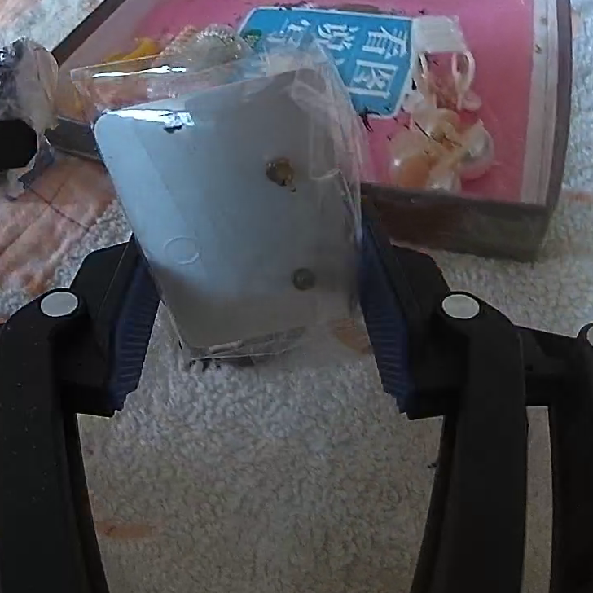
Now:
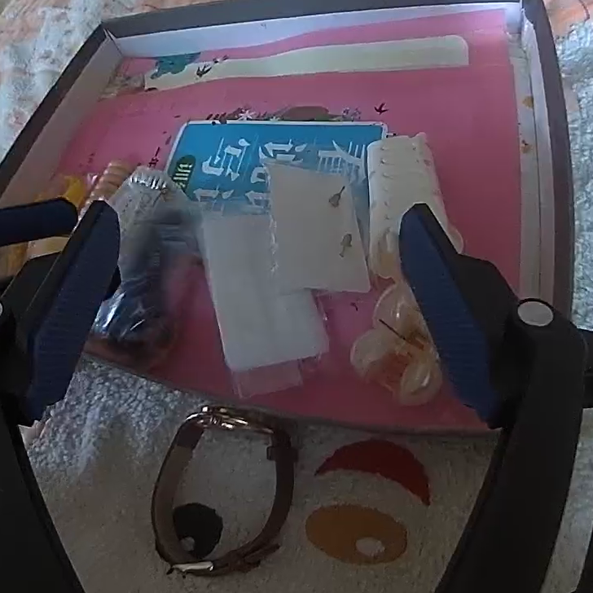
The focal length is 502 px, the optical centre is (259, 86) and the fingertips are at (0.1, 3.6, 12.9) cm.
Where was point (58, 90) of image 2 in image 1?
out of view
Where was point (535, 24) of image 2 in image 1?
out of view
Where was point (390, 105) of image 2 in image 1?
[430, 10]
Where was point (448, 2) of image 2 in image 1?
out of view
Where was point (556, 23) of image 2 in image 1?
out of view
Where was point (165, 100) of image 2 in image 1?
out of view
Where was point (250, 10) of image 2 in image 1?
out of view
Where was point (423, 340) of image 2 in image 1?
[450, 143]
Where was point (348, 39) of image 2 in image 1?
out of view
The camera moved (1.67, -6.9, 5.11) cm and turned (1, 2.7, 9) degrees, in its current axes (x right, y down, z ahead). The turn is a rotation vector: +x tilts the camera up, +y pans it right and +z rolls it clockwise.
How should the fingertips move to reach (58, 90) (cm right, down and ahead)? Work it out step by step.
Same point in image 1: out of view, so can't triangulate
Depth by eye ≈ 33.1 cm
Right of the camera ≈ -14.1 cm
Down from the camera ≈ 0.2 cm
From the fingertips = (right, down, depth) - fingertips = (-14.1, 0.2, 33.1) - (0.1, 3.6, 12.9) = (-14.2, -3.4, 20.2) cm
If I closed now, would that point be between the fingertips? no
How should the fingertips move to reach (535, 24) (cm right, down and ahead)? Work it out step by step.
Same point in image 1: out of view, so can't triangulate
Depth by eye ≈ 22.9 cm
Right of the camera ≈ 14.2 cm
Down from the camera ≈ -3.2 cm
From the fingertips = (right, down, depth) - fingertips = (14.2, -3.2, 22.9) - (0.1, 3.6, 12.9) = (14.1, -6.8, 10.0) cm
If I closed now, would that point be between the fingertips? no
